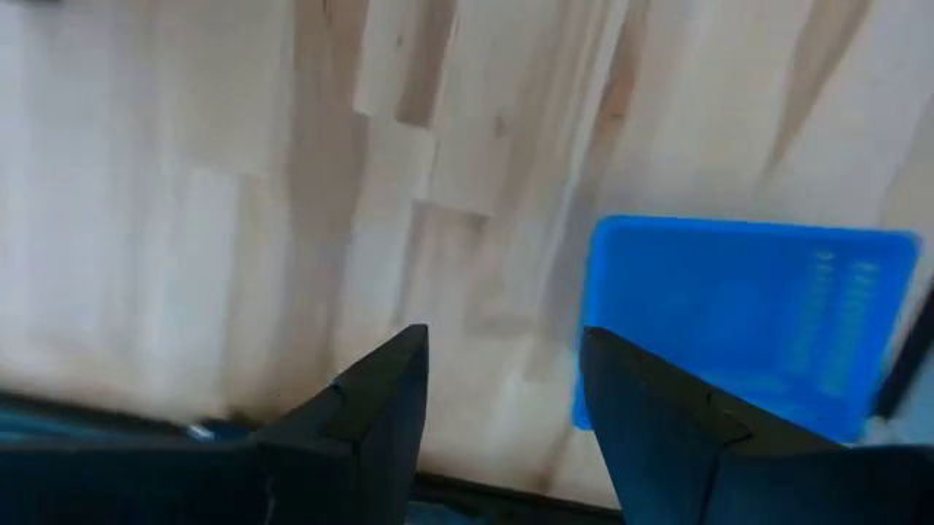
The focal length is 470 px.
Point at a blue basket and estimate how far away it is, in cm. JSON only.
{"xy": [761, 304], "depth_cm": 29.2}
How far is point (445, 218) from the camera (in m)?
0.281
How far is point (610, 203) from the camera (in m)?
0.280
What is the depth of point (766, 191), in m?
0.278
